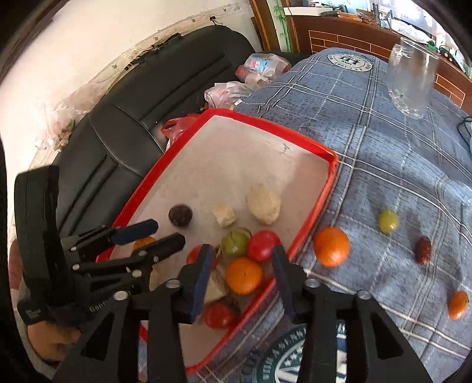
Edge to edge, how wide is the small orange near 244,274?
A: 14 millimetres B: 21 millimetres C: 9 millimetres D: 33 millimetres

D

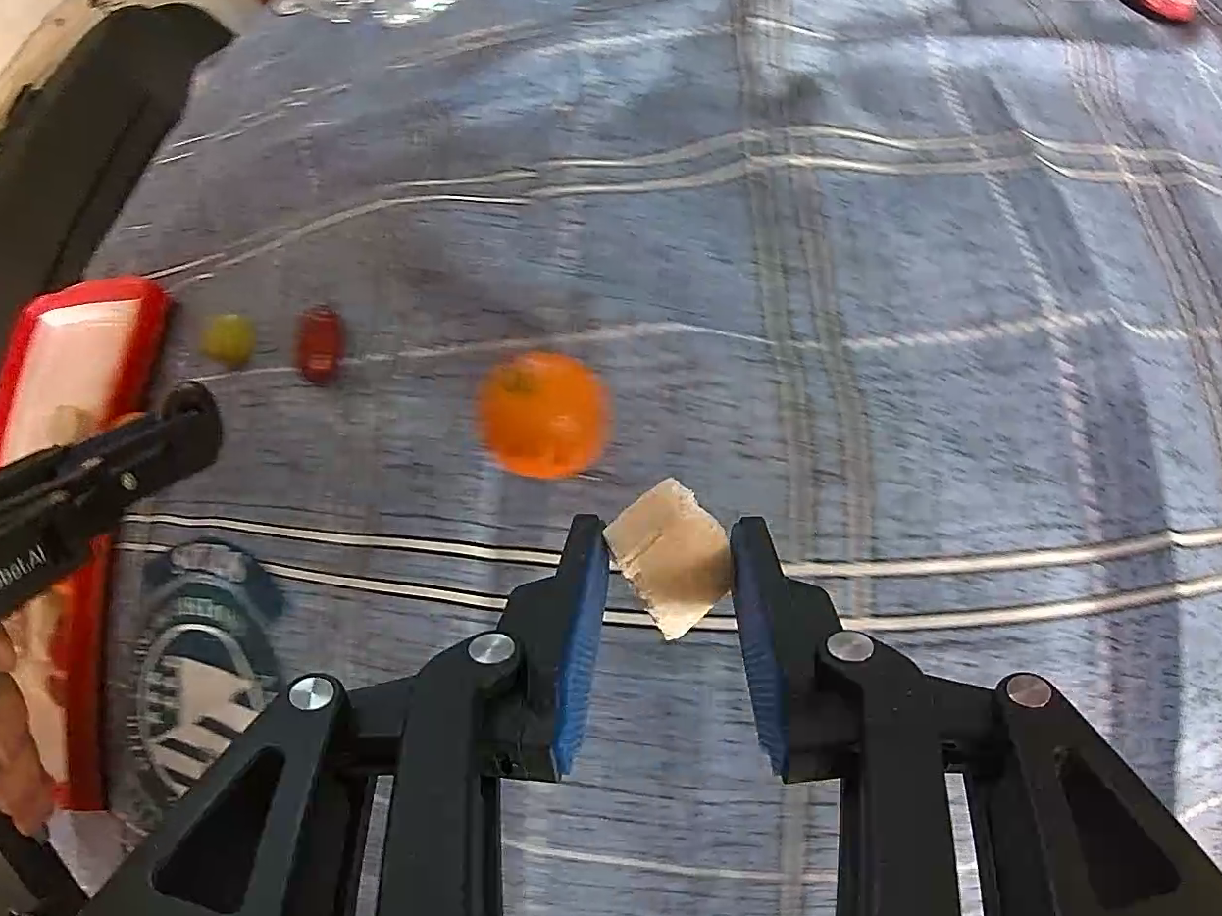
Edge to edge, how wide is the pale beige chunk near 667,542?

20 millimetres.

